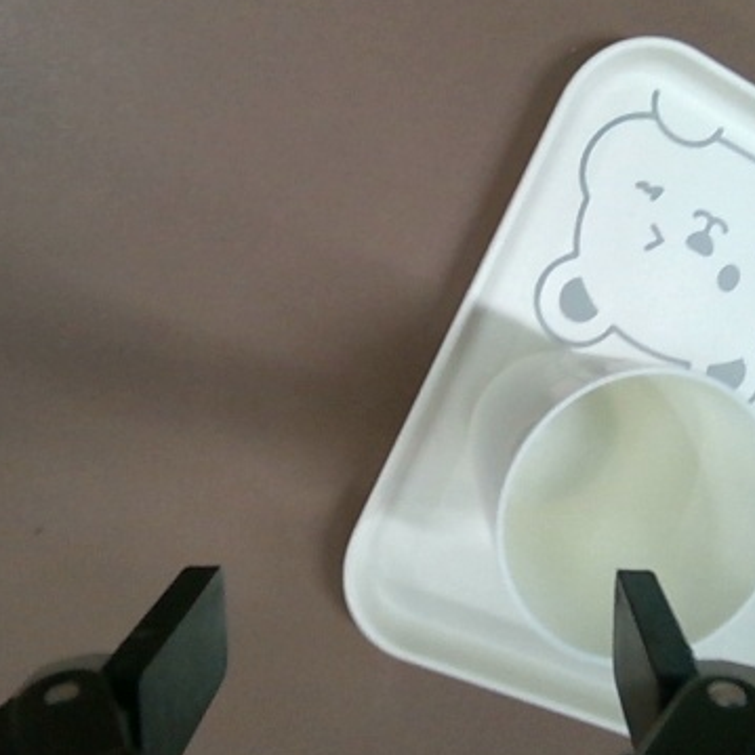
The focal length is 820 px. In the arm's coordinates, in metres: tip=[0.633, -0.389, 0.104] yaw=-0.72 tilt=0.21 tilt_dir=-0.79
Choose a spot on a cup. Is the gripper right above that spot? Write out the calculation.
Cup: pixel (638, 514)
Going straight down, the gripper lands at: (371, 482)
Error right in the picture ≈ 0.082 m
Error up in the picture ≈ -0.012 m
Picture right, in the arm's axes = (cos(yaw), sin(yaw)) = (cos(-0.72), sin(-0.72)) = (0.752, -0.659)
Picture up, in the arm's axes = (-sin(yaw), cos(yaw)) = (0.659, 0.752)
Move = error right · picture right + error up · picture up = 0.082 · (0.752, -0.659) + (-0.012) · (0.659, 0.752) = (0.054, -0.063) m
Goal = tip + move = (0.633, -0.389) + (0.054, -0.063) = (0.687, -0.452) m
Length of the move = √(0.054² + (-0.063)²) = 0.083 m
Lined up (within 0.02 m)? 0.083 ≥ 0.02, so no
